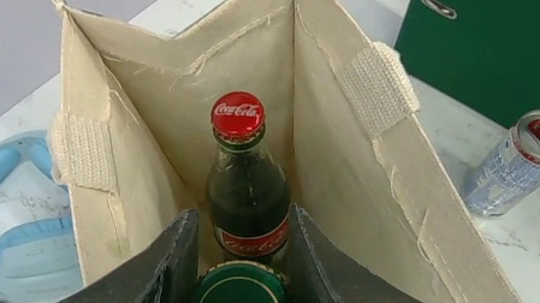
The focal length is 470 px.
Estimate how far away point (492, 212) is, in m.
0.484
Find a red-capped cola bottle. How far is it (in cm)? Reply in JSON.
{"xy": [248, 189], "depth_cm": 30.0}
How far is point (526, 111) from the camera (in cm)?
50.1
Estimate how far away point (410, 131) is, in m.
0.227
